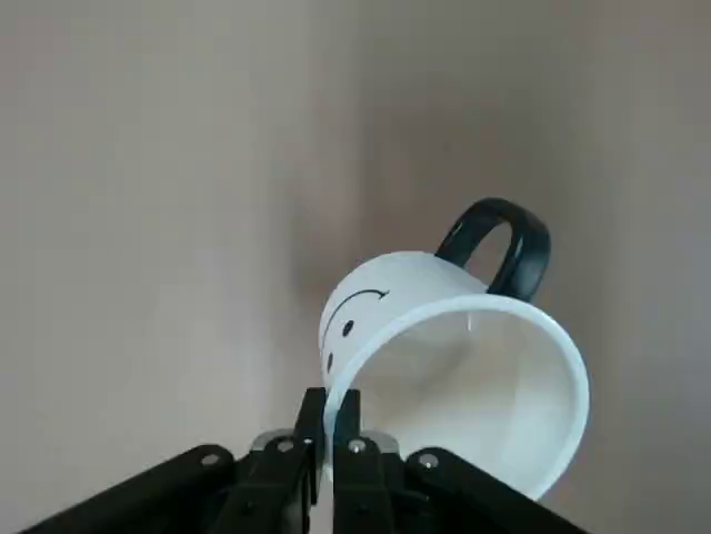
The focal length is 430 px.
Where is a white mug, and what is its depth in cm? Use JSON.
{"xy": [460, 367], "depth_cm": 20.9}
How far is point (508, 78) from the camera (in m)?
0.265
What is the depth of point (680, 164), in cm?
27.7
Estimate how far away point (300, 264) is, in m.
0.275
